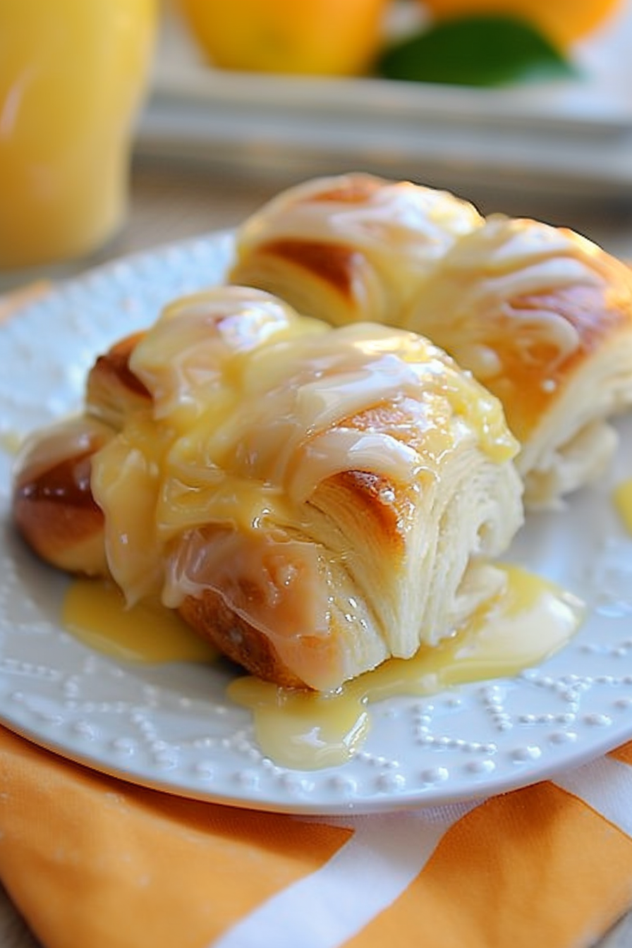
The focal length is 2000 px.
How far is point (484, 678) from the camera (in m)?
0.417
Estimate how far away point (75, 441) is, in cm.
45.3
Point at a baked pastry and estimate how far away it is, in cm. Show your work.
Pixel: (298, 484)
Edge pixels: (44, 434), (499, 551)
Apparent span = √((499 − 44)² + (551 − 434)²) = 470 px
Physical span ≈ 10.0 cm
Distance = focal length × physical span ÷ apparent span = 2000 × 10.0 ÷ 470 = 42.6 cm
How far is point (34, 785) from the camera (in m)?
0.388
